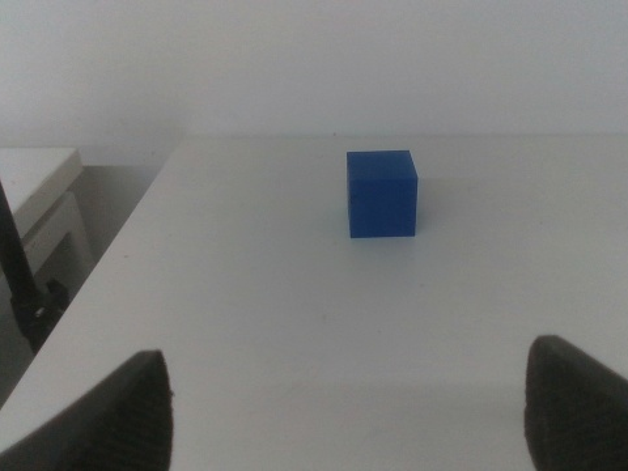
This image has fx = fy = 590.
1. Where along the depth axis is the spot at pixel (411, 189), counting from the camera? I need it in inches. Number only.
16.8
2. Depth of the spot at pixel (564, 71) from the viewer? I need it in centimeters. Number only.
57.2
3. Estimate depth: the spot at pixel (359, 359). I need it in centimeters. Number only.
34.4
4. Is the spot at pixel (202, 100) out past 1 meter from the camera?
no
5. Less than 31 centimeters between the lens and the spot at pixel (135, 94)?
no
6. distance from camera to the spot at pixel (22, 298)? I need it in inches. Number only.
19.0
